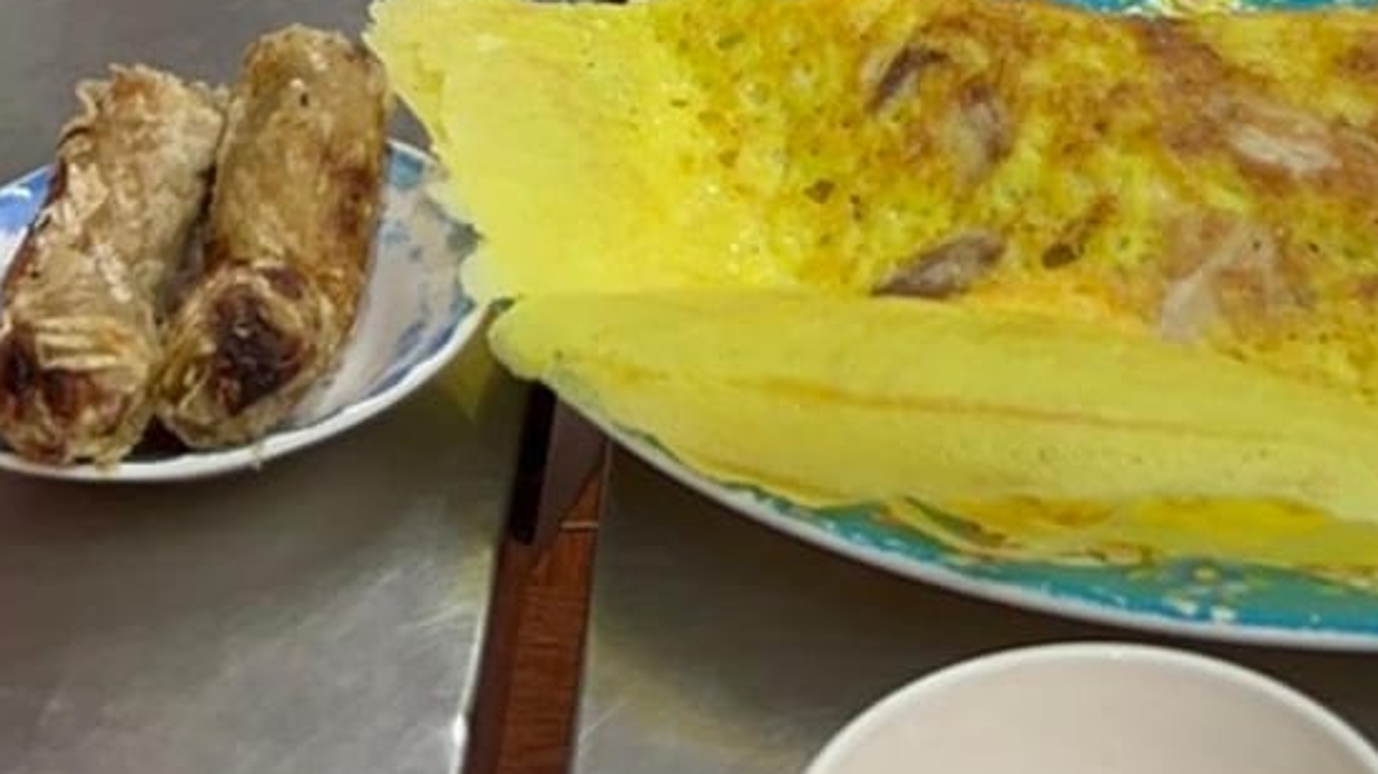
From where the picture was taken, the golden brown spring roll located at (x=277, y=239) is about 82.6 cm away.
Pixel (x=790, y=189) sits 87.8 cm from the camera.
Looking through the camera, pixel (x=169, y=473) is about 80.7 cm away.
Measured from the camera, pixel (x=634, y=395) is 79.4 cm away.
